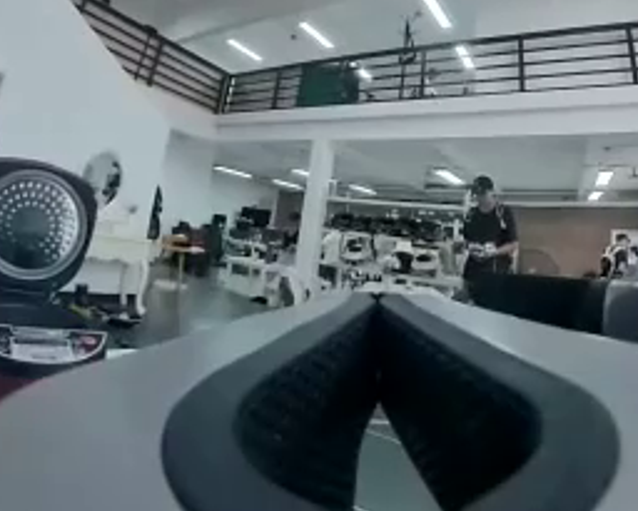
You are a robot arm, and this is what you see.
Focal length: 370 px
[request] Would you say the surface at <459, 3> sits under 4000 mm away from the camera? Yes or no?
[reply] no
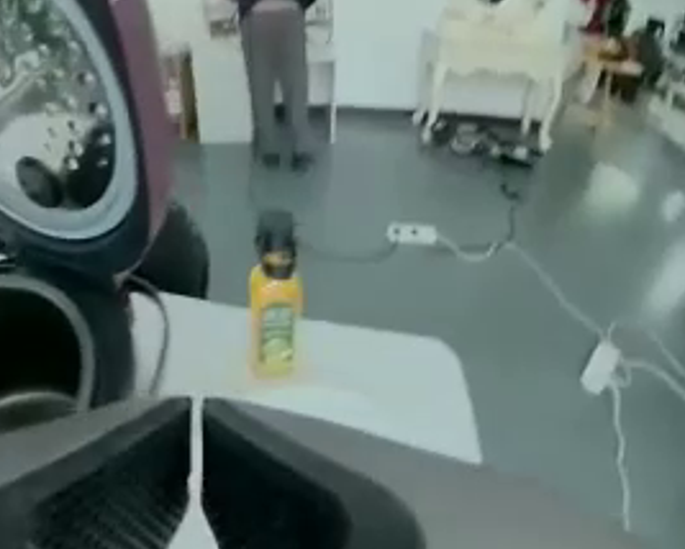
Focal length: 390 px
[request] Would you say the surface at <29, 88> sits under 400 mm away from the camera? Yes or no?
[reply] yes
